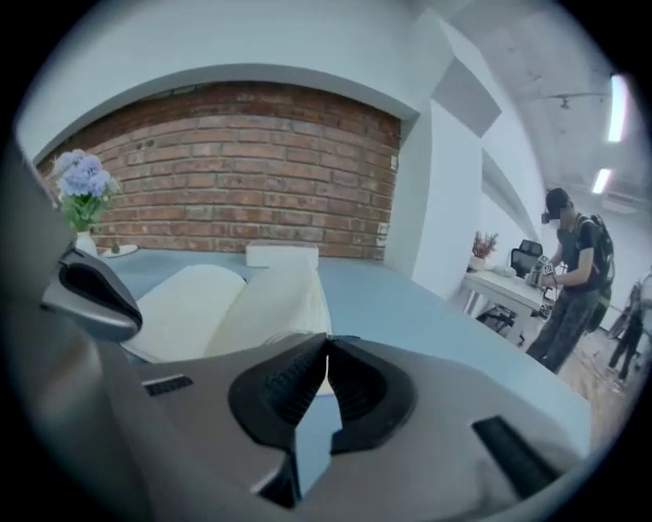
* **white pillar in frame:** Y.
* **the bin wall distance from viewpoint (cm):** No bin wall in view.
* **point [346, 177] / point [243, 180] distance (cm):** 39
